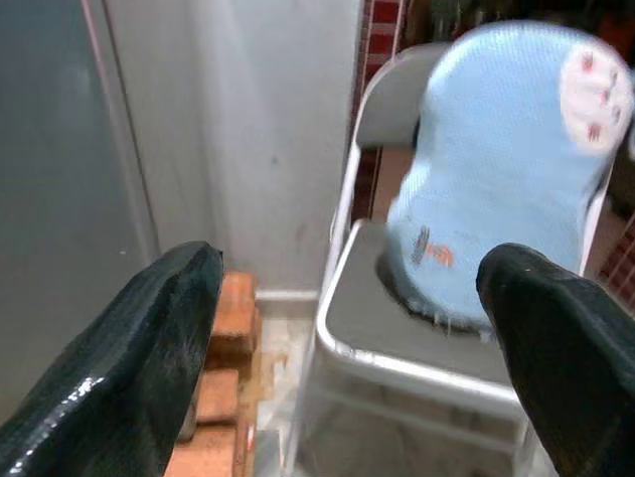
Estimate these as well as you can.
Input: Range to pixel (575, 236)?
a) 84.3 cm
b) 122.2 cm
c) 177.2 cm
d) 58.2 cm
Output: d)
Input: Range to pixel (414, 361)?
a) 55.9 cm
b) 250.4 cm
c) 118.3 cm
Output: a)
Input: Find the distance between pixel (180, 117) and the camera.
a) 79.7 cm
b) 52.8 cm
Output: a)
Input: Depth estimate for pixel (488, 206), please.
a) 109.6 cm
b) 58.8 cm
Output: b)
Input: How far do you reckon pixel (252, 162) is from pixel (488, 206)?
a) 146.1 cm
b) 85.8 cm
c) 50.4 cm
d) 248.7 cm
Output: c)
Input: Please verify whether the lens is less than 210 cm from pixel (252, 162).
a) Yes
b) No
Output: a)
